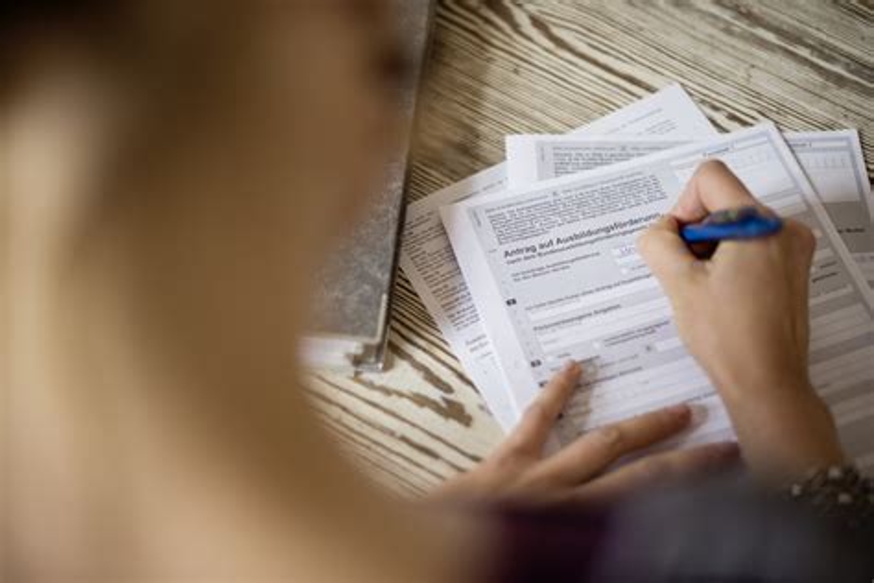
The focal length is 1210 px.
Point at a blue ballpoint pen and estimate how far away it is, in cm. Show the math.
Location: (732, 226)
Opposite edges: (681, 233), (780, 220)
Apparent span = sqrt((780 - 681)^2 + (233 - 220)^2) = 100 px
Real span ≈ 5.8 cm
Distance from the camera = focal length * real span / apparent span = 1210 * 5.8 / 100 = 70.2 cm
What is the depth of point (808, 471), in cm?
65.0
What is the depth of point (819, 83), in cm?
82.9
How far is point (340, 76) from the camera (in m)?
0.47
